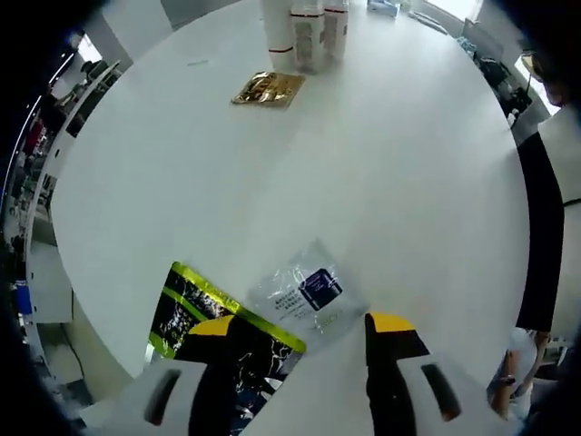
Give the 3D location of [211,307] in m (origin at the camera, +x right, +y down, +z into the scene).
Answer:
(-0.063, 0.056, 0.121)

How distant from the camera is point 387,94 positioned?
15.9cm

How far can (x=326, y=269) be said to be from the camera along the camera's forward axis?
0.127 meters

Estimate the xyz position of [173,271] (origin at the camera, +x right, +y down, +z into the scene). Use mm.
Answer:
(-100, 32, 127)

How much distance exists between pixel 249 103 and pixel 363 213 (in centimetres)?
15.5

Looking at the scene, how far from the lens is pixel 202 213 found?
139 millimetres

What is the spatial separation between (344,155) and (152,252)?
0.186 metres

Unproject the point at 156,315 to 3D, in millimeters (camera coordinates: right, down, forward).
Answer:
(-124, 74, 121)

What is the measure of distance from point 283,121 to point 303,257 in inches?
4.74

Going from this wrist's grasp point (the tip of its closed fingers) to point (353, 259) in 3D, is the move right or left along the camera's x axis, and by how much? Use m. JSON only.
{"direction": "right", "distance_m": 0.040}

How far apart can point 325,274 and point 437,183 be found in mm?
129

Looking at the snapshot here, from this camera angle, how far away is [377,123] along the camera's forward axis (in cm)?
15.0

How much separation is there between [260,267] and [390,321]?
0.090 metres

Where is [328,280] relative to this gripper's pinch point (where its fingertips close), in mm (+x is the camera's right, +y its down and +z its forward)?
(22, -17, 1)

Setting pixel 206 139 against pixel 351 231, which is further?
pixel 206 139

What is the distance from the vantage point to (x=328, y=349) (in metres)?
0.116

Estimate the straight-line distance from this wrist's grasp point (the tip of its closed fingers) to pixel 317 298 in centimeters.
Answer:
1.6

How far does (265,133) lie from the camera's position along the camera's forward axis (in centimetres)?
15.1

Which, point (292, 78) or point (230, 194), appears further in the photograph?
point (292, 78)

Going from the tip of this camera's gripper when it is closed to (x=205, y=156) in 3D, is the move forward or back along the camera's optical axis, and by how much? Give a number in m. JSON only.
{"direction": "forward", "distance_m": 0.025}

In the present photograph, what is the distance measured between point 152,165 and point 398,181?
0.241 meters

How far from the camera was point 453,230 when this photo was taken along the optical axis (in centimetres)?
12.8

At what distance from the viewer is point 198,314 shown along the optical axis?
0.393ft

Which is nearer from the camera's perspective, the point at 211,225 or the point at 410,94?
the point at 211,225

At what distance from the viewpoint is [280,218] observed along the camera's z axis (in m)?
0.135
